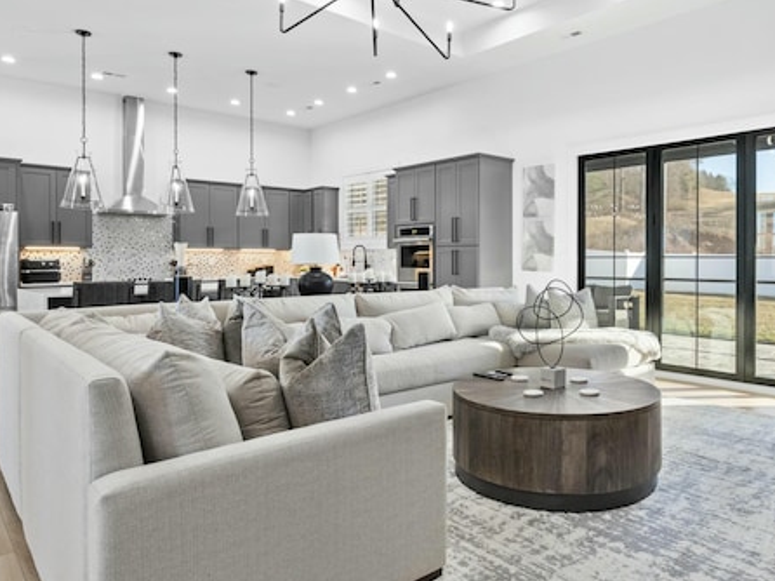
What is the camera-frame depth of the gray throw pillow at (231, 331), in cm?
259.6
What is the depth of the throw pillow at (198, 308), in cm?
287.9
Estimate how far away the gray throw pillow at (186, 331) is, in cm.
249.4
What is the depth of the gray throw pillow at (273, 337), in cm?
225.6
